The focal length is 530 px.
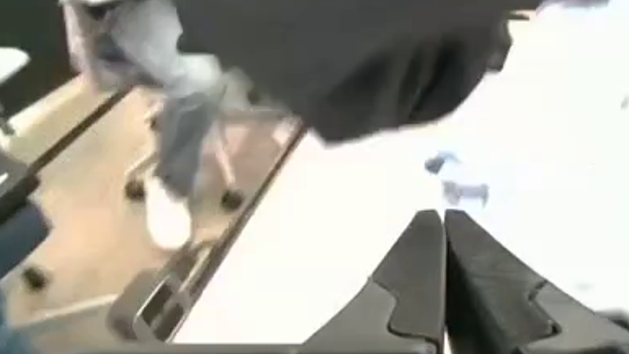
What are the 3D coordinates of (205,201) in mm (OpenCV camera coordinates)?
(-366, 81, 1895)

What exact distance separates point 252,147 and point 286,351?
202.7 cm

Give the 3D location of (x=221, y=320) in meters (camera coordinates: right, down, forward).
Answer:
(-0.073, 0.115, 0.447)

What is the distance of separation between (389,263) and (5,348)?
1.094 m

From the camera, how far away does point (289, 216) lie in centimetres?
52.4

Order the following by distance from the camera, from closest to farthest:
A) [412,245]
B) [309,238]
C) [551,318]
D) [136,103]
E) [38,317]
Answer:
[551,318] → [412,245] → [309,238] → [38,317] → [136,103]

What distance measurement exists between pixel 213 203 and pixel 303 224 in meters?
1.405

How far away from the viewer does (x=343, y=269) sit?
0.463 m

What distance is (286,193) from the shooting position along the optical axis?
0.550 m

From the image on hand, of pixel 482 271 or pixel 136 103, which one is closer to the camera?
pixel 482 271

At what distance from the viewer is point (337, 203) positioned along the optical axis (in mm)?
525

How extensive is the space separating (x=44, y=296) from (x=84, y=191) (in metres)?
0.477

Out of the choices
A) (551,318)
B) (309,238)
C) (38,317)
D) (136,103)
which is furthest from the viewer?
(136,103)

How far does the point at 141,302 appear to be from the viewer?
41.3 cm

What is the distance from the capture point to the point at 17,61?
114.4 centimetres

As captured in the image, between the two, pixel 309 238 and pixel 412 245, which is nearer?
pixel 412 245

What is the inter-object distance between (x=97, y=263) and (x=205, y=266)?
1.434 meters

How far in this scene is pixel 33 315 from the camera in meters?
1.671

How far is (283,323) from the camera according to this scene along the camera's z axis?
43.4 cm

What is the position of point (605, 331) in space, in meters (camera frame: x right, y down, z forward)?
(0.033, 0.018, 0.057)

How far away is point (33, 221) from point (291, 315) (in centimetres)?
94.5

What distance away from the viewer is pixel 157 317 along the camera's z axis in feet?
1.380
